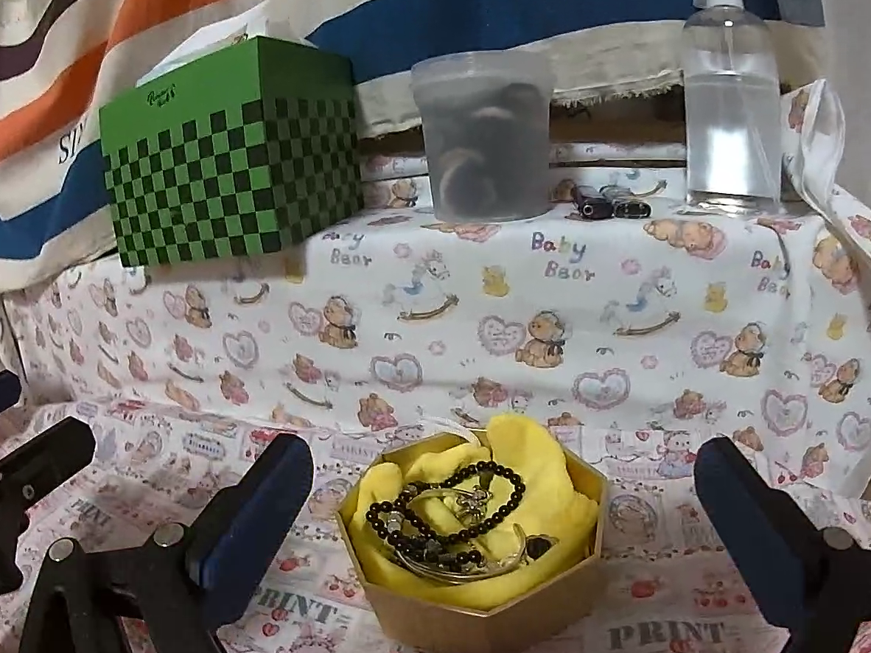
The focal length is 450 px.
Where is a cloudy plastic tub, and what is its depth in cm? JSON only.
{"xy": [484, 140], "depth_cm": 25.7}
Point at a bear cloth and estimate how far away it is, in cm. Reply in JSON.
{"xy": [576, 287], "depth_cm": 25.7}
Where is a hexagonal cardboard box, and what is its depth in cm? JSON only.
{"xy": [495, 615], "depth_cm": 13.2}
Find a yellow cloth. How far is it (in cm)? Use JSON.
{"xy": [539, 464], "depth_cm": 21.8}
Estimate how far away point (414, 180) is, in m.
0.36
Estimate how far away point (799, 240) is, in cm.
22.5
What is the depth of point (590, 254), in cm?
24.9
